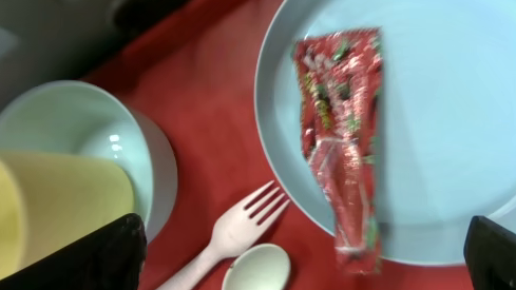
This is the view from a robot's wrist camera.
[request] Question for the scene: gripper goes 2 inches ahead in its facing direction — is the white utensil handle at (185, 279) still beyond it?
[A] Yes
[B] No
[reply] A
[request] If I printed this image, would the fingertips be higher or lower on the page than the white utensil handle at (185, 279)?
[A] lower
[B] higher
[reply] B
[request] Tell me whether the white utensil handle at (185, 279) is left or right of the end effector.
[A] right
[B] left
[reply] B
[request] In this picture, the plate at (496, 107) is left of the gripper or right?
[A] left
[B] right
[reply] B
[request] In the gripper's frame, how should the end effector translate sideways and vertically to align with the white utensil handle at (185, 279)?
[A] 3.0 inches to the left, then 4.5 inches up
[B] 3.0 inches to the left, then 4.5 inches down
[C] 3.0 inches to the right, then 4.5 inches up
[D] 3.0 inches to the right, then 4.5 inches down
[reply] B
